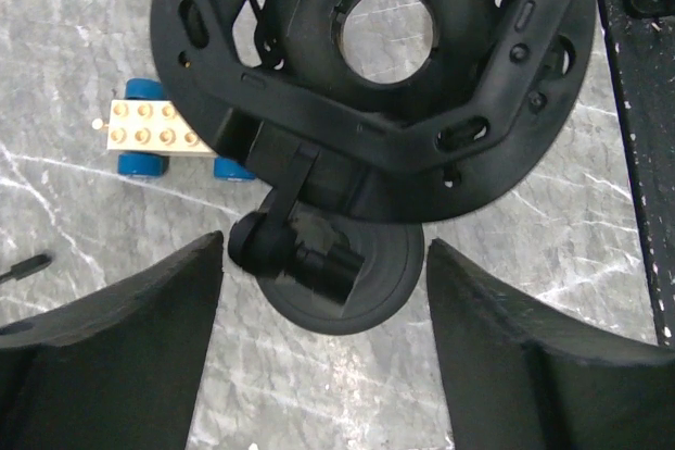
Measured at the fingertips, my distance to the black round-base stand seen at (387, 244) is 14.7 cm.
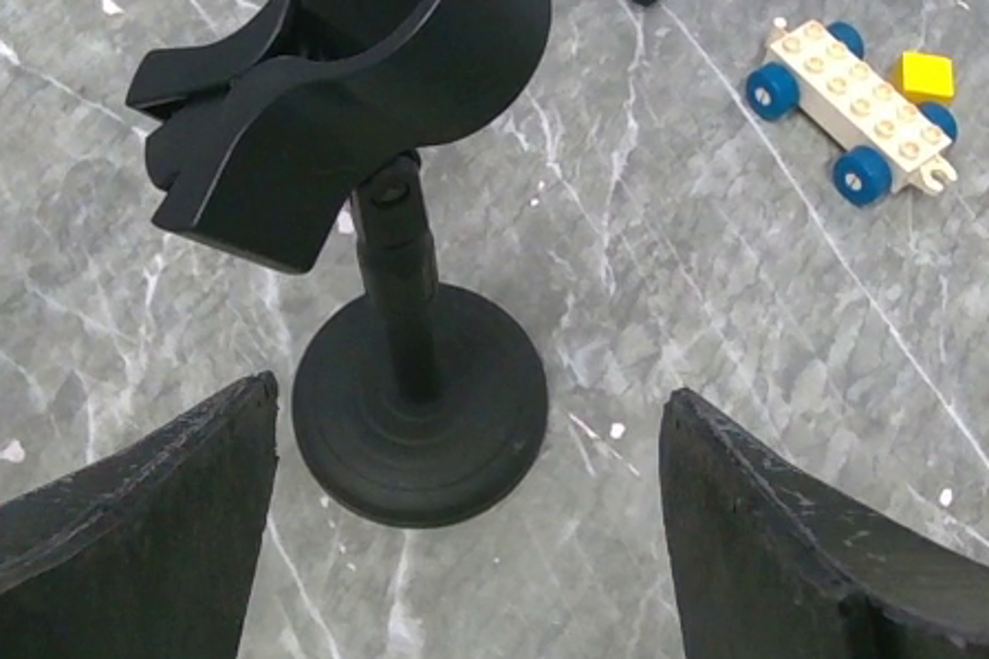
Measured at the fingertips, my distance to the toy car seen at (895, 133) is 37.3 cm.
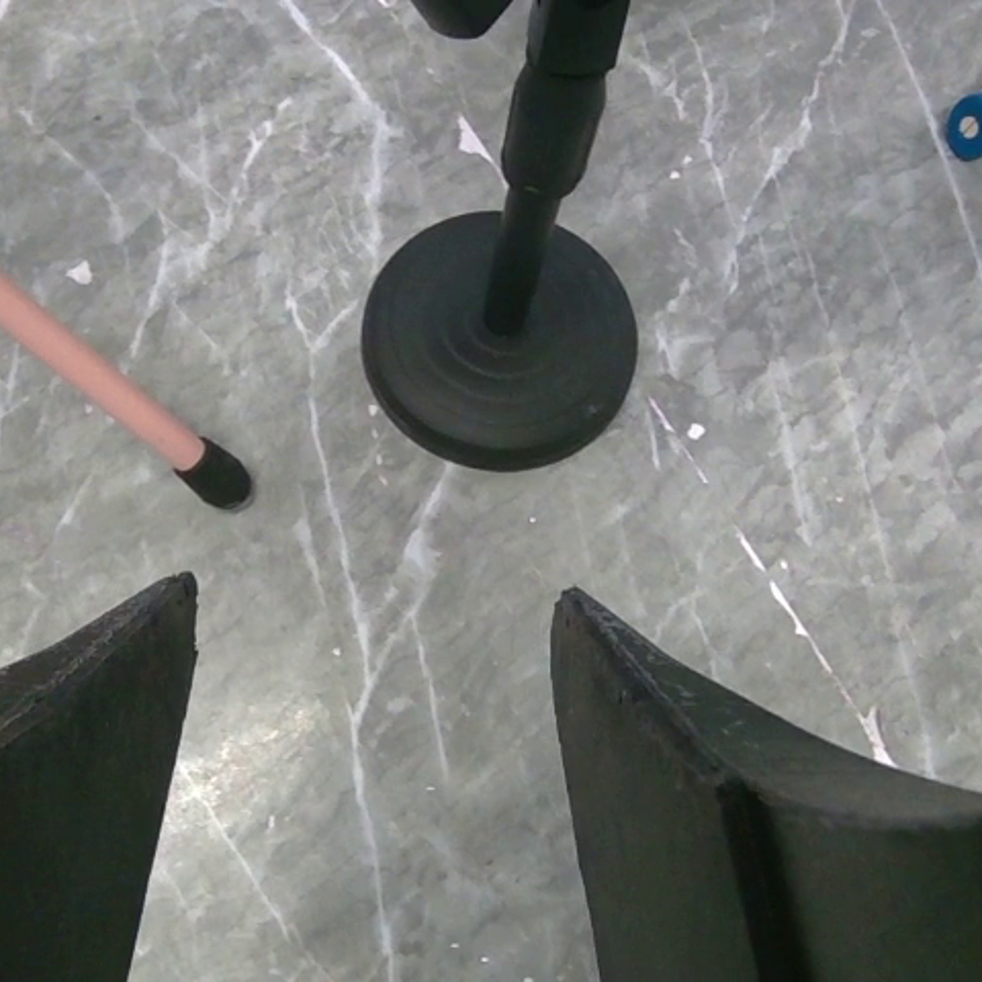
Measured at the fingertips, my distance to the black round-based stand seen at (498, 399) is 19.9 cm.
